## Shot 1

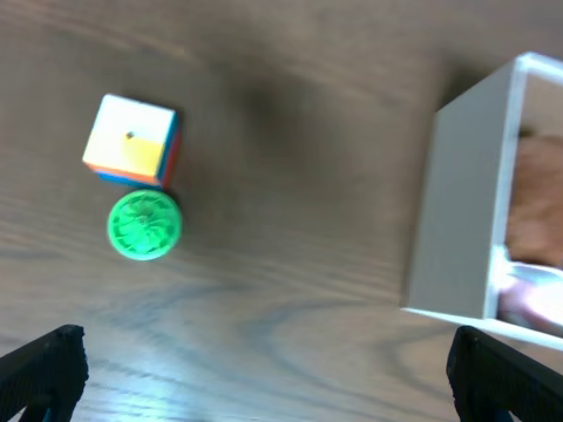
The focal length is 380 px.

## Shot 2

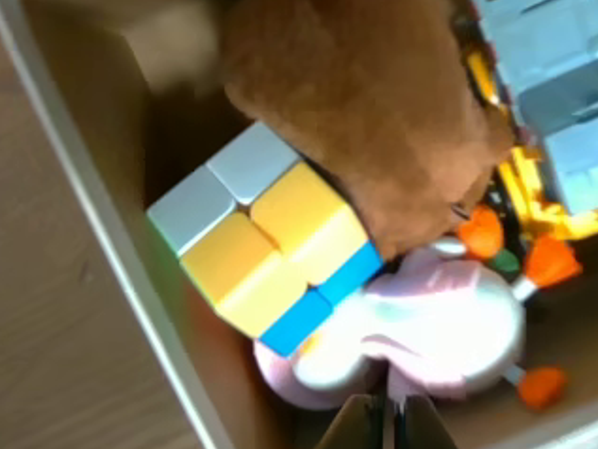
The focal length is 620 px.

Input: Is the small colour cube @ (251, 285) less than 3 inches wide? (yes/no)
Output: Yes
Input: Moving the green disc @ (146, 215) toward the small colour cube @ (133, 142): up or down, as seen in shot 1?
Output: up
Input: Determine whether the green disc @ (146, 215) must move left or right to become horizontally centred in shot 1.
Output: right
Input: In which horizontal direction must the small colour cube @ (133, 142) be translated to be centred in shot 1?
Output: right
